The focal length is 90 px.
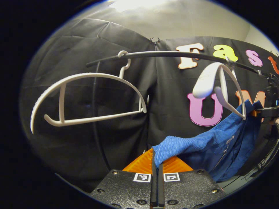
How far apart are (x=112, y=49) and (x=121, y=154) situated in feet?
2.525

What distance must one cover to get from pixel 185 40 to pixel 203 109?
0.763 meters

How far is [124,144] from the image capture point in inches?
21.81

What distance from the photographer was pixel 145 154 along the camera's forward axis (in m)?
0.109

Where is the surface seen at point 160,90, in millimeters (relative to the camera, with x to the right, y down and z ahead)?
(171, -128, 730)

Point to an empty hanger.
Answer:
(87,98)

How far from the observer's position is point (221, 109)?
0.438 meters

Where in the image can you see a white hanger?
[223,88]

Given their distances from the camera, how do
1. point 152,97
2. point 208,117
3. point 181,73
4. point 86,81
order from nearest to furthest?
point 86,81
point 208,117
point 181,73
point 152,97

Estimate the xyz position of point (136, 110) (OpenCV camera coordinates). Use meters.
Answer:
(-0.024, 0.047, 0.633)

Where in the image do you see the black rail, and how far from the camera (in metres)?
(175, 54), 0.165 metres

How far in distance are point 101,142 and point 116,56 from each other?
0.246 meters

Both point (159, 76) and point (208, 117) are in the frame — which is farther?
point (159, 76)

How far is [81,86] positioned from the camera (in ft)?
1.218

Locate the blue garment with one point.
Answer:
[221, 142]

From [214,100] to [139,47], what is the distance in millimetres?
772

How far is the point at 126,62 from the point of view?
0.579 metres

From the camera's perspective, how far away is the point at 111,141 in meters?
0.491

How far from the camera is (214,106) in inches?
18.63

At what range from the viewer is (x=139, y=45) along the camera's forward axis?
67.6 centimetres

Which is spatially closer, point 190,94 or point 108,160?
point 108,160
